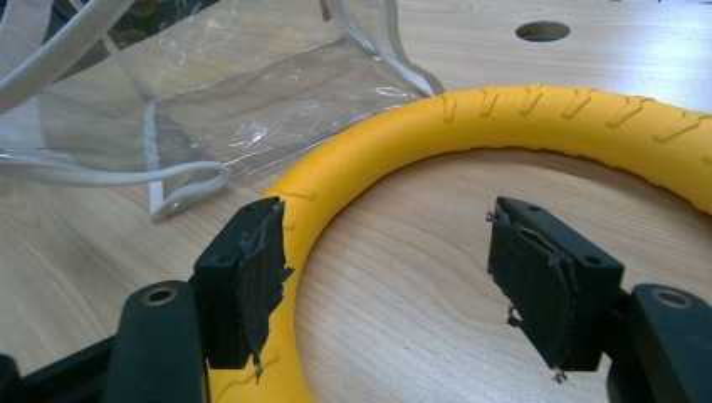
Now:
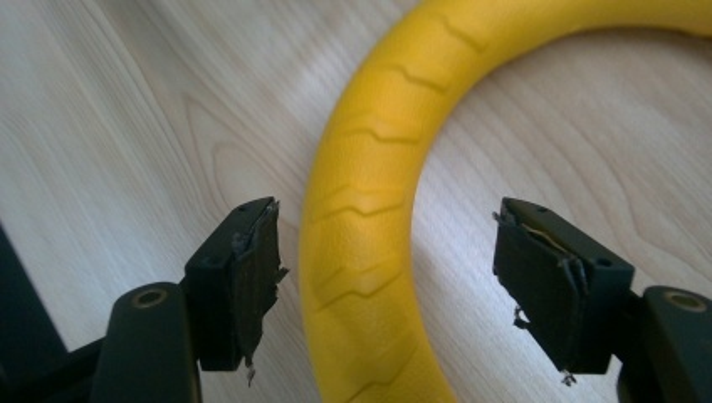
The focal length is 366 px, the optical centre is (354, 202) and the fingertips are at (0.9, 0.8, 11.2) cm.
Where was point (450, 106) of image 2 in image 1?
[315, 233]
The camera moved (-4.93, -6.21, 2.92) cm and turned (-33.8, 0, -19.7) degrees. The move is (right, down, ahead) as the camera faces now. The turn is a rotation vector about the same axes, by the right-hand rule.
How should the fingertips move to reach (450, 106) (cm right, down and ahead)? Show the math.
In image 1: (315, 233)
Lens distortion: small
With the camera's turn undone = (315, 233) rotated by (33.8, 0, 19.7) degrees = (341, -14)
Parallax in y = -14 - 106 = -120 px
Pixels from centre = -14 - 202 = -216 px
Depth = (focal length × move down - pixels from centre × move ahead) / parallax = (366 × (-6.21) - (-216) × 2.92) / (-120) = (-2272.86 - (-630.72)) / (-120) = -1642.14 / (-120) = 13.7 cm
Right of the camera = (x - centre x) × depth / focal length = (450 - 354) × 13.7 / 366 = 3.6 cm
Down from the camera = (y - centre y) × depth / focal length = (106 - 202) × 13.7 / 366 = -3.6 cm
Offset = (right, down, depth) - fingertips = (3.6, -3.6, 13.7) - (0.9, 0.8, 11.2) = (2.7, -4.4, 2.5) cm
Would closing now pinch that exact spot? no
